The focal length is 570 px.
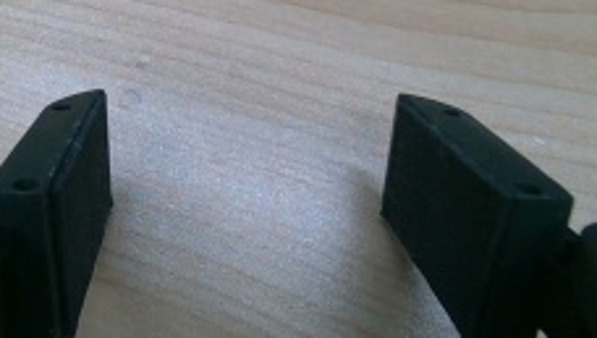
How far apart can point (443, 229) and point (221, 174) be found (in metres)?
0.049

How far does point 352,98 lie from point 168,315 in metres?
0.060

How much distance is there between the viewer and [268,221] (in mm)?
114

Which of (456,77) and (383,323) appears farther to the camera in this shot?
(456,77)

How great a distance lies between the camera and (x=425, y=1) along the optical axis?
0.469ft

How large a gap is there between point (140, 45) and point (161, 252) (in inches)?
1.90

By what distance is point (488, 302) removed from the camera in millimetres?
76

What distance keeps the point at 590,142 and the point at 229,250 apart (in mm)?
82

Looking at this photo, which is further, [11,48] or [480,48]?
[480,48]

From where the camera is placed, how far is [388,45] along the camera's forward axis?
13.6 centimetres

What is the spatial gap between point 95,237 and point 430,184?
0.050 meters

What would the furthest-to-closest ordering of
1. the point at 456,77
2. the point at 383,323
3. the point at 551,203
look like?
the point at 456,77
the point at 383,323
the point at 551,203

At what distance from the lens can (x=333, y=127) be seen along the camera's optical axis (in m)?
0.125

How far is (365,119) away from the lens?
12.7 cm

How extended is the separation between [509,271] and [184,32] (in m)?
0.086

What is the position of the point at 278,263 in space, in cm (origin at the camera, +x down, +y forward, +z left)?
(1.8, 11.1, 0.4)

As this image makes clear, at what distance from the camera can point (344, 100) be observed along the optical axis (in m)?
0.128

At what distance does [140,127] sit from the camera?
0.117 m

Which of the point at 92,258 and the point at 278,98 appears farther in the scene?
the point at 278,98

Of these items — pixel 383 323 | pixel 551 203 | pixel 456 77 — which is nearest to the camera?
pixel 551 203

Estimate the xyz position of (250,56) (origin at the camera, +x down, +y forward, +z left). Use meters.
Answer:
(-0.026, 0.128, 0.011)

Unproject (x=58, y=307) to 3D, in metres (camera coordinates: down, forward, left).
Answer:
(0.017, 0.069, 0.030)

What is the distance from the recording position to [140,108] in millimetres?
118
